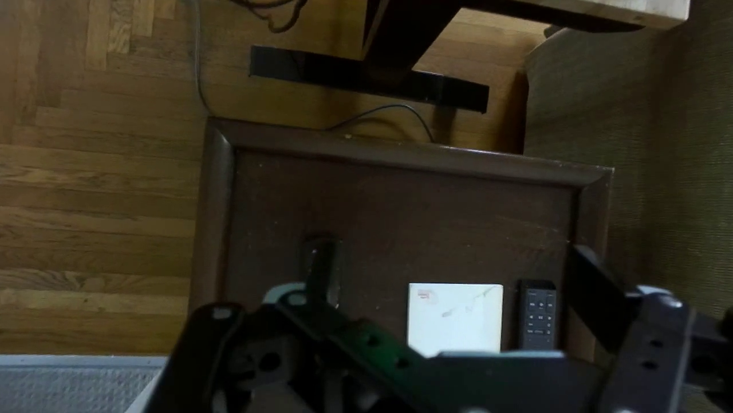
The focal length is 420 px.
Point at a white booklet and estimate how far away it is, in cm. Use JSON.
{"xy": [454, 311], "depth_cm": 53.5}
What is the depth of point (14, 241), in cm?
113.1
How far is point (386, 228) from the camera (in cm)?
52.9
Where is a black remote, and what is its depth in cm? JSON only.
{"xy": [538, 293], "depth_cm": 53.9}
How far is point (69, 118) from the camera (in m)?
1.12
